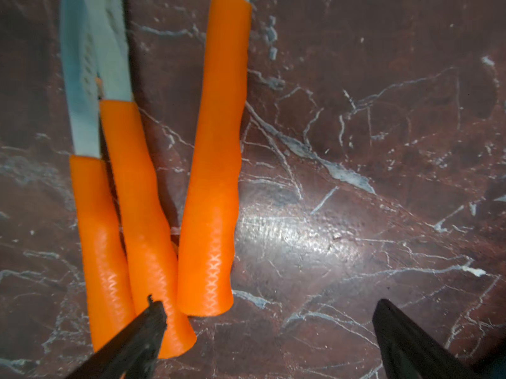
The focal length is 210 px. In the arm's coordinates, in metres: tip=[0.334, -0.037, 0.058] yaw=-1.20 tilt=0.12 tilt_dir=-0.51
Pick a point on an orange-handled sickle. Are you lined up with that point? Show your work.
Orange-handled sickle: at (151, 254)
Going straight down, the gripper lands at: (264, 247)
Gap right in the image ≈ -0.062 m
Gap up in the image ≈ 0.009 m (measured parallel to the ground, though from here the point appears below the landing spot)
Image right, in the arm's axes = (cos(yaw), sin(yaw)) = (cos(-1.20), sin(-1.20)) = (0.362, -0.932)
Image up, in the arm's axes = (-sin(yaw), cos(yaw)) = (0.932, 0.362)
Move = gap right × image right + gap up × image up = -0.062 × (0.362, -0.932) + 0.009 × (0.932, 0.362) = (-0.014, 0.061) m
Goal = tip + move = (0.334, -0.037) + (-0.014, 0.061) = (0.320, 0.024) m
Distance to move = √((-0.014)² + 0.061²) = 0.063 m
Lined up (within 0.02 m)? 0.063 ≥ 0.02, so no
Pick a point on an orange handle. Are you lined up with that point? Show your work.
Orange handle: at (210, 216)
Going straight down, the gripper lands at: (264, 247)
Gap right in the image ≈ -0.028 m
Gap up in the image ≈ 0.031 m
Image right, in the arm's axes = (cos(yaw), sin(yaw)) = (cos(-1.20), sin(-1.20)) = (0.362, -0.932)
Image up, in the arm's axes = (-sin(yaw), cos(yaw)) = (0.932, 0.362)
Move = gap right × image right + gap up × image up = -0.028 × (0.362, -0.932) + 0.031 × (0.932, 0.362) = (0.019, 0.037) m
Goal = tip + move = (0.334, -0.037) + (0.019, 0.037) = (0.353, 0.000) m
Distance to move = √(0.019² + 0.037²) = 0.042 m
Lined up (within 0.02 m)? 0.042 ≥ 0.02, so no
